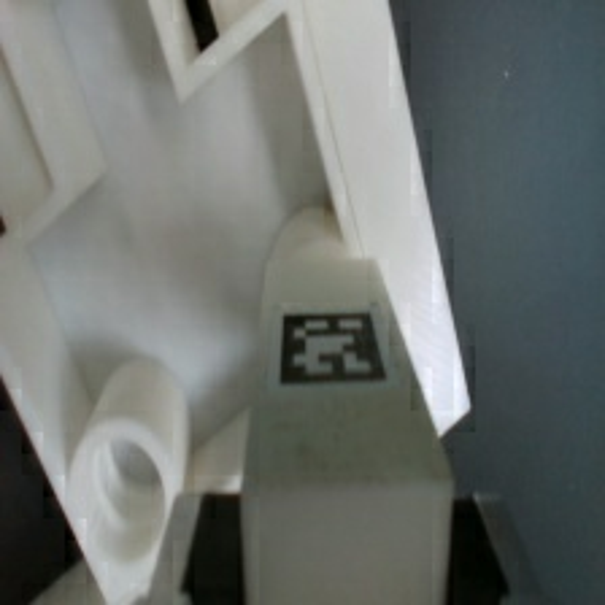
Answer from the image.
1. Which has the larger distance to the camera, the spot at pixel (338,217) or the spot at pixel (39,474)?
The spot at pixel (39,474).
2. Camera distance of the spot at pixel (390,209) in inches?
About 5.1 in.
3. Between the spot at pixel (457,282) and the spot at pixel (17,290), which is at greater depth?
The spot at pixel (457,282).
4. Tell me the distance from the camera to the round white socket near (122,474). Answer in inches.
About 6.5 in.
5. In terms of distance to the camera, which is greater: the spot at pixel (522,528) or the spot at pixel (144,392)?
The spot at pixel (522,528).
